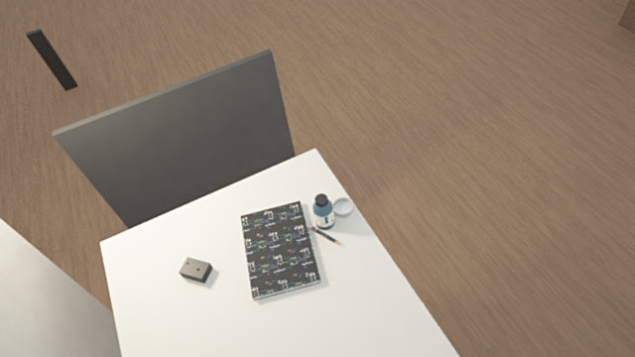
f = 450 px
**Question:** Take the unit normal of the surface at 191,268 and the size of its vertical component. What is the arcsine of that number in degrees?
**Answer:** 89

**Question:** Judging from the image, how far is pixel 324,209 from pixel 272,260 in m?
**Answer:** 0.17

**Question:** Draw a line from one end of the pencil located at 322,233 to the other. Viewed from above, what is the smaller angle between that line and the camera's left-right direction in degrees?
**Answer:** 37

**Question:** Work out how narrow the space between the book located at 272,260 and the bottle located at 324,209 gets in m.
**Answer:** 0.02

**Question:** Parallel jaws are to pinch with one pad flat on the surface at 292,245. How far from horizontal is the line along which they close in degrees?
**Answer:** 90

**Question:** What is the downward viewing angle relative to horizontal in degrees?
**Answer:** 51

